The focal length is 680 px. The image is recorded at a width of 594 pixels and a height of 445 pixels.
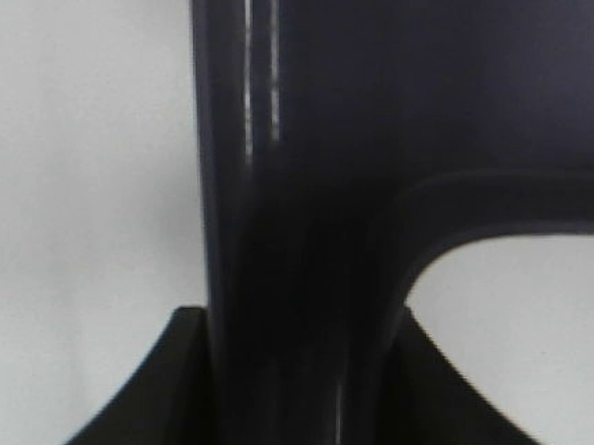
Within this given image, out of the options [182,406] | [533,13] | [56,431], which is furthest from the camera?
[56,431]

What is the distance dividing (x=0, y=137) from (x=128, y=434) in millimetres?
120

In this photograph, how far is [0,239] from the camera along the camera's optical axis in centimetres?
18.3

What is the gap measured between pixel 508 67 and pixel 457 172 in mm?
21

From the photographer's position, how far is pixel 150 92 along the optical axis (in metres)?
0.176

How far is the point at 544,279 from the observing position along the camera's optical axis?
201 millimetres

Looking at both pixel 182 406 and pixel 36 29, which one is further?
pixel 36 29

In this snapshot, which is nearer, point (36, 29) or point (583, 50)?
point (583, 50)

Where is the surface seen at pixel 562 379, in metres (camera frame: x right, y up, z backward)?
(0.079, -0.046, -0.210)

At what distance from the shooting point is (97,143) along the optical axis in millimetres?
178

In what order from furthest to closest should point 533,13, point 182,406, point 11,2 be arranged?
point 11,2 > point 533,13 > point 182,406

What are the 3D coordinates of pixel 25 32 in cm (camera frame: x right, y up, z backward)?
(-6.8, 4.8, -16.9)

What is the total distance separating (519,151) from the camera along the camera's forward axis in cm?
13.0

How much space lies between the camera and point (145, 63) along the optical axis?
0.174 meters

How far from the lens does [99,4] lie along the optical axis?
169mm

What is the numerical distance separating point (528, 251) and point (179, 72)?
0.359 ft

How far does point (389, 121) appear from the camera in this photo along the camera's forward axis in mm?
124

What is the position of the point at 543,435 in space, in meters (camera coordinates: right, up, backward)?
(0.074, -0.064, -0.214)

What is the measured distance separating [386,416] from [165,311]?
10.5cm

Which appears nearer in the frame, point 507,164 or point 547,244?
point 507,164

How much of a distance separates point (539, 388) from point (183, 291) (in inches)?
4.29

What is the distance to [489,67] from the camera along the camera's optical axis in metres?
0.124

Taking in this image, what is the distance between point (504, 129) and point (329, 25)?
3.9 cm
